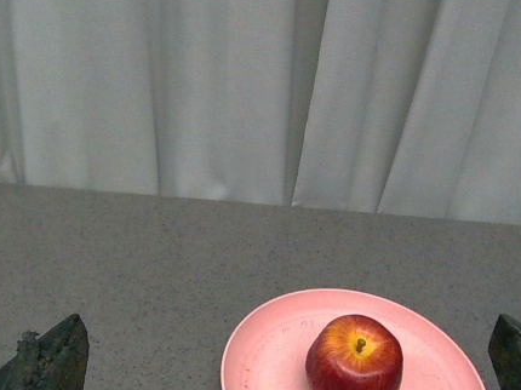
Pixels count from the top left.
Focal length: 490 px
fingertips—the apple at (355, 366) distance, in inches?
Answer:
~11.5 inches
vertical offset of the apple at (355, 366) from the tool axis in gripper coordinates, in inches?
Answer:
down by 7.9 inches
